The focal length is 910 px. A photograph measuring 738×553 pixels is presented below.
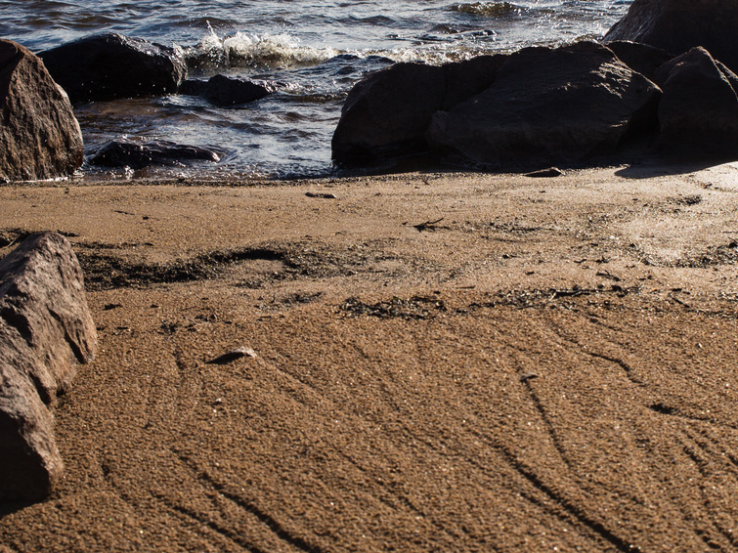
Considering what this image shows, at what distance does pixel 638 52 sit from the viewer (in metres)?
7.12

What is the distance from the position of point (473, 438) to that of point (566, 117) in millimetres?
3926

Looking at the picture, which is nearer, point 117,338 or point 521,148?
point 117,338

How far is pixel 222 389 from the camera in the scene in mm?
2566

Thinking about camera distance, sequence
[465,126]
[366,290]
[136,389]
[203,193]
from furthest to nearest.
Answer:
[465,126] > [203,193] > [366,290] > [136,389]

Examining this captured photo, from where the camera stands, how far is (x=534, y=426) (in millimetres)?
2312

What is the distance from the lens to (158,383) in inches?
103

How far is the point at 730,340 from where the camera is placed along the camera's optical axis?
270cm

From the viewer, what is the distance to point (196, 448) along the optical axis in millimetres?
2303

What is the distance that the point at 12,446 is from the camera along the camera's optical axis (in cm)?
211

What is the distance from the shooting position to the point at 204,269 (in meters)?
3.63

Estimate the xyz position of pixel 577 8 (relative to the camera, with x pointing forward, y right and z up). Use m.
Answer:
(13.24, 3.16, 4.07)

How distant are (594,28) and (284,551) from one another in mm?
10683

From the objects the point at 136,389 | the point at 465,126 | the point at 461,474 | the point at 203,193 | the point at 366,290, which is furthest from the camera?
the point at 465,126

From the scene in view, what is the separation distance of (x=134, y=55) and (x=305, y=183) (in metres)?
3.71

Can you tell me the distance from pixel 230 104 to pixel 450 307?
5.44 metres

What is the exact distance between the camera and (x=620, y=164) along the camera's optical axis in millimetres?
5601

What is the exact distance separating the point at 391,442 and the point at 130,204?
2.74 m

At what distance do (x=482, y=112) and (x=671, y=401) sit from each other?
388cm

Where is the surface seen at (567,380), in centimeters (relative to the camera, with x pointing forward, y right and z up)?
(252, 55, -29)

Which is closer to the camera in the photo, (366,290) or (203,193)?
(366,290)

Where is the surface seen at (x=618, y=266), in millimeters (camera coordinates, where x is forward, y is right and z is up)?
(3395, 950, 39)
